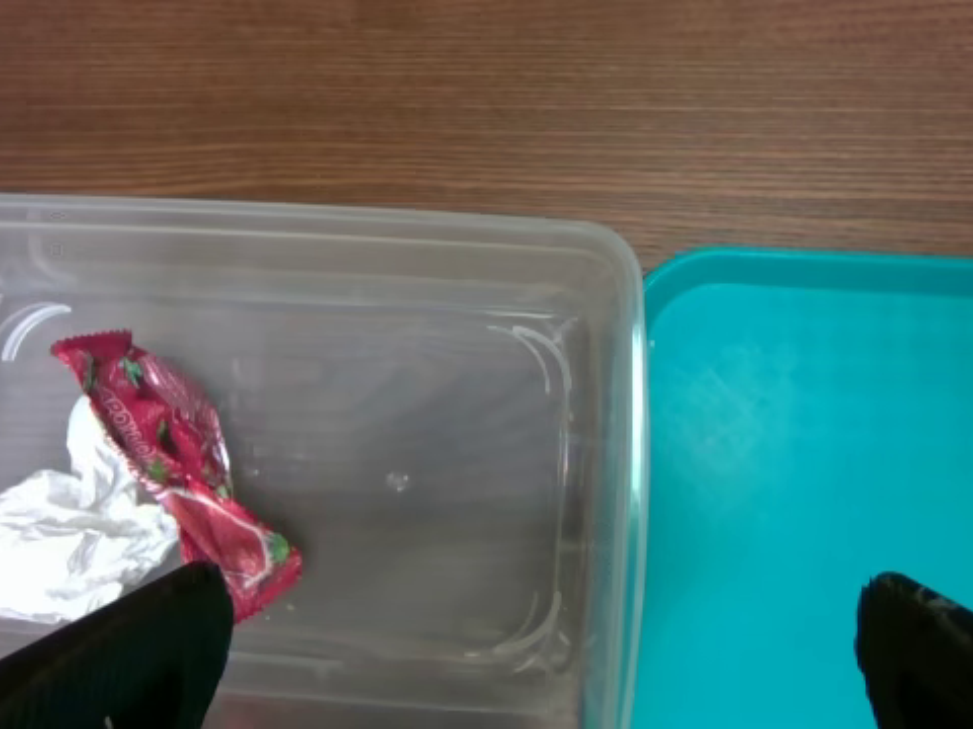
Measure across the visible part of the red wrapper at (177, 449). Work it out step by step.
Real span ~ 12.9 cm
Opposite edges: (102, 332), (272, 598)
Span in the image = sqrt((272 - 102)**2 + (598 - 332)**2) = 316 px
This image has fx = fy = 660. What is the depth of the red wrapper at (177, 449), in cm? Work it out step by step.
Distance = focal length * real span / span in the image = 660 * 12.9 / 316 = 26.9 cm
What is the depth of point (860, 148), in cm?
31.9
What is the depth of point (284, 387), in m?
0.313
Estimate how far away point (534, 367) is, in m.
0.308
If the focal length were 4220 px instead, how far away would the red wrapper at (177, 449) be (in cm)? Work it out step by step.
Distance = focal length * real span / span in the image = 4220 * 12.9 / 316 = 172.3 cm
